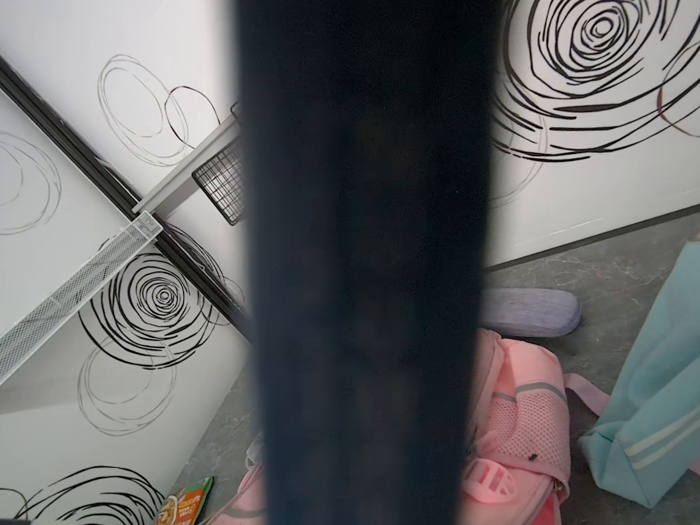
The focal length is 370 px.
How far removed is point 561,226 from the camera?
58.4cm

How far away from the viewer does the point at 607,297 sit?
459 mm

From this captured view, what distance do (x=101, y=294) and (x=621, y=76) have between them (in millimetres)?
964

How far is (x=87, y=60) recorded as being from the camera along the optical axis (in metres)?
0.697

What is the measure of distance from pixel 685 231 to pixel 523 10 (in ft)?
1.047

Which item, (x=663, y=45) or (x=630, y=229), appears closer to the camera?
(x=663, y=45)

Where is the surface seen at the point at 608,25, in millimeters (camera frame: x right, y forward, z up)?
(295, 439, 253)

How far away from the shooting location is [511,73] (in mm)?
499

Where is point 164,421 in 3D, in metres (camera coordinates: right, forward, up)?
(-0.414, 0.804, -0.334)

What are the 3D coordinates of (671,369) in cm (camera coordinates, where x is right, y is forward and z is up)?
(25.9, 29.9, -8.1)

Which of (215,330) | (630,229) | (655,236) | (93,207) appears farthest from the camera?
(215,330)

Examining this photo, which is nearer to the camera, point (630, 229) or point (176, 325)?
point (630, 229)

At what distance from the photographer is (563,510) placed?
12.78 inches

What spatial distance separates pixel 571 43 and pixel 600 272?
0.268 metres

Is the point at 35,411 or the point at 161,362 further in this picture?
the point at 161,362

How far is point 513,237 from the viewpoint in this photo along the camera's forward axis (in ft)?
2.051

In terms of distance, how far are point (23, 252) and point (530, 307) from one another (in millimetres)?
889

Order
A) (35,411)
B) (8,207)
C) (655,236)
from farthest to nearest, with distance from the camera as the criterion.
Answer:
1. (8,207)
2. (35,411)
3. (655,236)

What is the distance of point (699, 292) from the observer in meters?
0.305

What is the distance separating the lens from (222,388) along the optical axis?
0.929m

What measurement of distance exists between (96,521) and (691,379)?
0.908 metres

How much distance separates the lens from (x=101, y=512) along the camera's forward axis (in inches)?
26.53

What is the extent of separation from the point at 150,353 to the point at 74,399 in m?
0.161
